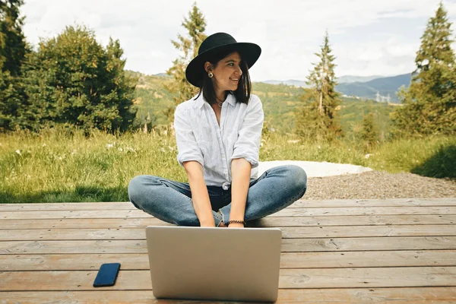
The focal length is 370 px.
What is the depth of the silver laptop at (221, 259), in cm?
104.3
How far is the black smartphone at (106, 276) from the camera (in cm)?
134.8
